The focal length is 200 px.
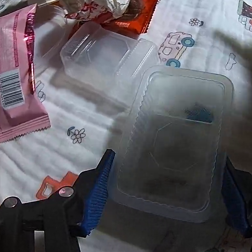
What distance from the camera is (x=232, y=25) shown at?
6.89 inches

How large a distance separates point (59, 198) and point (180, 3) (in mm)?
226

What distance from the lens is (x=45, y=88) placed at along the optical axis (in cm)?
17.3

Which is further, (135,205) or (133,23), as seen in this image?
(133,23)

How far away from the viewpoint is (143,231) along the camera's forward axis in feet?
0.419

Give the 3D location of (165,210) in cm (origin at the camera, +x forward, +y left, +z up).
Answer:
(10.4, -2.0, -4.8)

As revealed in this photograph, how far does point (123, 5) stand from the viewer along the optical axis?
0.142 meters

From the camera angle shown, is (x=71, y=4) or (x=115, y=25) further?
(x=115, y=25)

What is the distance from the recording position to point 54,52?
0.612 ft

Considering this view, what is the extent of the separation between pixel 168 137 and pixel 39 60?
0.483 ft

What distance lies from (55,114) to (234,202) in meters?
0.147

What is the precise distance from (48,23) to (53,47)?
4.4cm

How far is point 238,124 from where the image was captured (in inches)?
5.57

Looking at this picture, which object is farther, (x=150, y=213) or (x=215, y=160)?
(x=150, y=213)

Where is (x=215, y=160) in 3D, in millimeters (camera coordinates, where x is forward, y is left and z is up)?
(102, -48, -20)

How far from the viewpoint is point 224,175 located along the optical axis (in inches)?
3.69

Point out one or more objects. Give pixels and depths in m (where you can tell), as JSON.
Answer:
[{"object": "orange wrapper", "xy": [138, 12], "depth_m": 0.165}, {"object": "pink wrapper", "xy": [8, 73], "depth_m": 0.148}, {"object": "clear plastic tray", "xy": [174, 138]}]

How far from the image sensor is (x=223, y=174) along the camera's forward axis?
0.098 m
